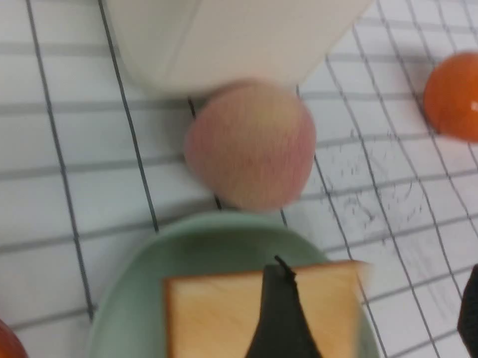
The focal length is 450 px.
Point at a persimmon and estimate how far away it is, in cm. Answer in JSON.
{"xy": [472, 101], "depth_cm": 37.7}
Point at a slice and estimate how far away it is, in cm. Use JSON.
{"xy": [213, 302], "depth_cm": 24.4}
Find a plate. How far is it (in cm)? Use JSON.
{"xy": [217, 242], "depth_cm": 28.7}
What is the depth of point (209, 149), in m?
0.267
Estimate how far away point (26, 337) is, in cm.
23.1
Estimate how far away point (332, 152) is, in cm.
36.3
